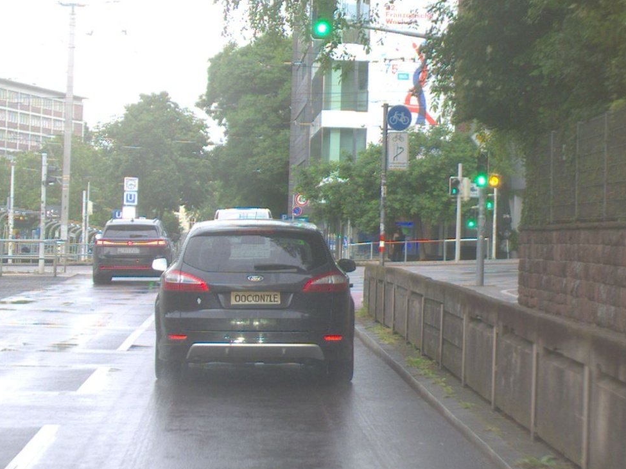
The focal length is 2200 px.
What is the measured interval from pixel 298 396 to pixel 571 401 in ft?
20.6

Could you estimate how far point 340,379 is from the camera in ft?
62.0

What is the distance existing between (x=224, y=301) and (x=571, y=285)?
41.0 ft

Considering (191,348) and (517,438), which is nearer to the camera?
(517,438)

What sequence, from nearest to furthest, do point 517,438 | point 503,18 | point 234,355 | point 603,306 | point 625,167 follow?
point 517,438 → point 234,355 → point 625,167 → point 603,306 → point 503,18

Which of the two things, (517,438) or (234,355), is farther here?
(234,355)

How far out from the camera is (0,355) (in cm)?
2414

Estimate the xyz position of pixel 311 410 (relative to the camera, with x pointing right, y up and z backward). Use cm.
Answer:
(-1, -149, -1871)

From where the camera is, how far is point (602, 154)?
2799 centimetres

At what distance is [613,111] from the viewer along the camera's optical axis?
28.2 metres

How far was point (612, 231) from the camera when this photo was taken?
26.2 m

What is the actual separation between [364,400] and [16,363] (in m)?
5.79

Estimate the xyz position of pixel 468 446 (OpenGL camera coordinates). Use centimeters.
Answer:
(107, -145, -1518)

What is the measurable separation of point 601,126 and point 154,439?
46.2 feet

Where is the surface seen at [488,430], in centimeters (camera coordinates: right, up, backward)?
(124, -137, -1552)

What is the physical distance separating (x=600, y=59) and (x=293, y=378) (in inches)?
387

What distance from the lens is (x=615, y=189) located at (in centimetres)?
2673

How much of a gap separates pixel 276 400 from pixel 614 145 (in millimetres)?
9525

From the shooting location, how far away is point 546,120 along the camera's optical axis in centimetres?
3321

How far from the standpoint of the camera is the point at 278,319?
737 inches

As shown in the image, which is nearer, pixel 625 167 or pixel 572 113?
pixel 625 167

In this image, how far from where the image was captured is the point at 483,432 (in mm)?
15371

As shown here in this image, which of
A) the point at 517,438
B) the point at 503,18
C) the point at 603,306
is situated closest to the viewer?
the point at 517,438
